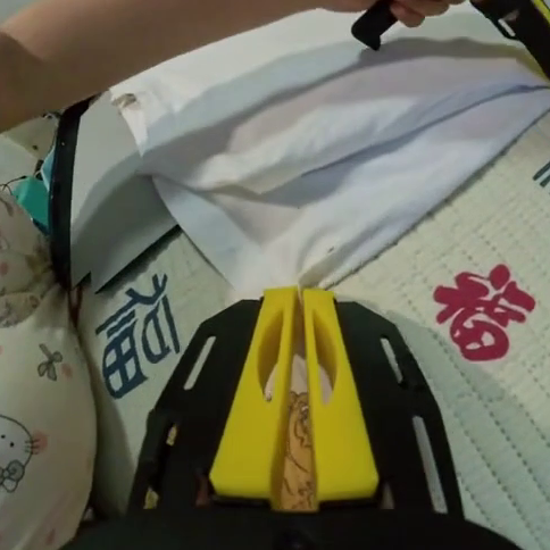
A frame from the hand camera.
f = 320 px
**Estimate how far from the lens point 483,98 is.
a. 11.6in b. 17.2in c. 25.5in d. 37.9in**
a

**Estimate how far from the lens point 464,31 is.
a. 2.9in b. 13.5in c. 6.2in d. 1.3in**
b

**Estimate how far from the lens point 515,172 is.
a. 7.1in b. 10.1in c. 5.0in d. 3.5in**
b

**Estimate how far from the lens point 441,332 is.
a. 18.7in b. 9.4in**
b

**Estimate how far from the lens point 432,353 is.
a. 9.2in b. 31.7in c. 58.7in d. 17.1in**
a

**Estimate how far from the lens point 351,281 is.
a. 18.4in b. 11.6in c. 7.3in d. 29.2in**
b

